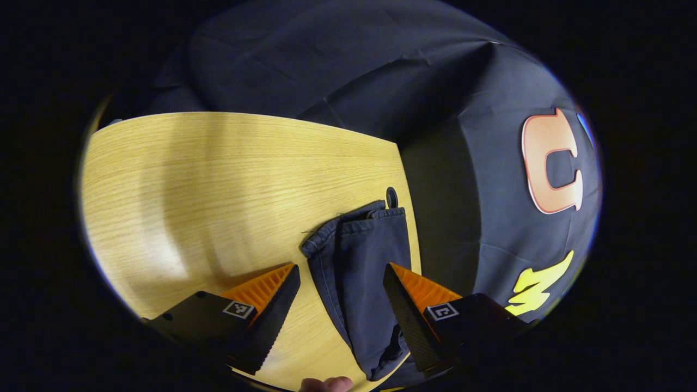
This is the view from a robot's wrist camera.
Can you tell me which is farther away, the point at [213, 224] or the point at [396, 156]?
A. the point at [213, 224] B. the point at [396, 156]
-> B.
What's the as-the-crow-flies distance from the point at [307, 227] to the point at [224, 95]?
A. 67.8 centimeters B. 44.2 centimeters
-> B.
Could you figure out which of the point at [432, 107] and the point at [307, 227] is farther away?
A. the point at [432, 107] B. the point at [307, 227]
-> A.
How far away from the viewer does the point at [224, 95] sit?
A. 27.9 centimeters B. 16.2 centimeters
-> A.
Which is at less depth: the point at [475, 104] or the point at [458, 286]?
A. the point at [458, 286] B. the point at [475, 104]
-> B.
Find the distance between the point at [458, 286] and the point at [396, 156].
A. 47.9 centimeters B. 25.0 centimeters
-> A.
